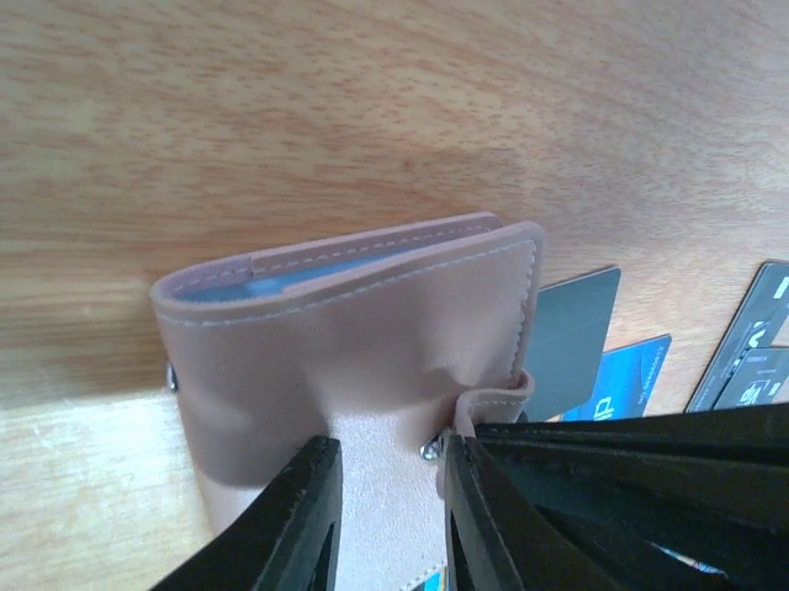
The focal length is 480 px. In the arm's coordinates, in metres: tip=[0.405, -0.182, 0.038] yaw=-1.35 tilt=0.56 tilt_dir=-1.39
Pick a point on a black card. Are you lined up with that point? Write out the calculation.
Black card: pixel (760, 376)
Where the gripper would land: (373, 437)
Error right in the picture: about 0.238 m
Error up in the picture: about -0.082 m (as if seen from straight overhead; perspective puts the point's pixel above the landing spot)
Picture right, in the arm's axes = (cos(yaw), sin(yaw)) = (cos(-1.35), sin(-1.35)) = (0.219, -0.976)
Picture up, in the arm's axes = (-sin(yaw), cos(yaw)) = (0.976, 0.219)
Move = error right * picture right + error up * picture up = 0.238 * (0.219, -0.976) + (-0.082) * (0.976, 0.219) = (-0.028, -0.250) m
Target = tip + move = (0.405, -0.182) + (-0.028, -0.250) = (0.377, -0.432) m
Distance to move = sqrt((-0.028)^2 + (-0.250)^2) = 0.252 m
Lined up (within 0.02 m)? 0.252 >= 0.02, so no
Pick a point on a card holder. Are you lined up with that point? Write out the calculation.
Card holder: pixel (379, 339)
Where the gripper would land: (373, 437)
Error right in the picture: about 0.001 m
Error up in the picture: about 0.024 m
Picture right, in the arm's axes = (cos(yaw), sin(yaw)) = (cos(-1.35), sin(-1.35)) = (0.219, -0.976)
Picture up, in the arm's axes = (-sin(yaw), cos(yaw)) = (0.976, 0.219)
Move = error right * picture right + error up * picture up = 0.001 * (0.219, -0.976) + 0.024 * (0.976, 0.219) = (0.024, 0.004) m
Target = tip + move = (0.405, -0.182) + (0.024, 0.004) = (0.429, -0.178) m
Distance to move = sqrt(0.024^2 + 0.004^2) = 0.024 m
Lined up (within 0.02 m)? 0.024 >= 0.02, so no
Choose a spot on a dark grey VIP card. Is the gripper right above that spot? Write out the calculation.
Dark grey VIP card: pixel (760, 319)
Where the gripper would land: (373, 437)
Error right in the picture: about 0.209 m
Error up in the picture: about -0.039 m (as if seen from straight overhead; perspective puts the point's pixel above the landing spot)
Picture right, in the arm's axes = (cos(yaw), sin(yaw)) = (cos(-1.35), sin(-1.35)) = (0.219, -0.976)
Picture up, in the arm's axes = (-sin(yaw), cos(yaw)) = (0.976, 0.219)
Move = error right * picture right + error up * picture up = 0.209 * (0.219, -0.976) + (-0.039) * (0.976, 0.219) = (0.008, -0.213) m
Target = tip + move = (0.405, -0.182) + (0.008, -0.213) = (0.413, -0.395) m
Distance to move = sqrt(0.008^2 + (-0.213)^2) = 0.213 m
Lined up (within 0.02 m)? 0.213 >= 0.02, so no
